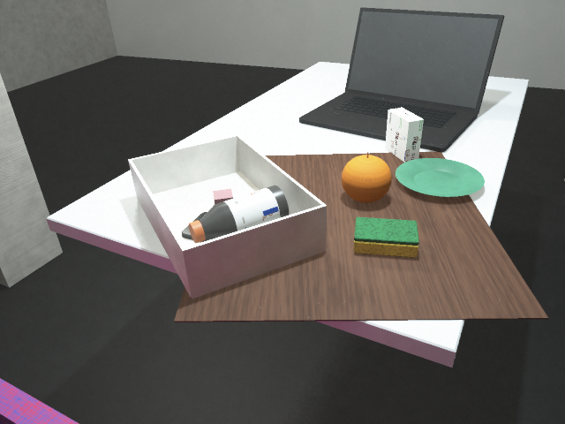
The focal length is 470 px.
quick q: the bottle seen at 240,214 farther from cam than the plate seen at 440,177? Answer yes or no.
no
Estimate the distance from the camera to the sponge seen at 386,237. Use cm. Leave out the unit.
63.8
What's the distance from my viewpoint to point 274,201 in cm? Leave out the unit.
66.4
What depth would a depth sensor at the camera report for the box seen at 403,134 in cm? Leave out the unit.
87.9
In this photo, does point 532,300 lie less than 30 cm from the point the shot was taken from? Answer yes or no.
no
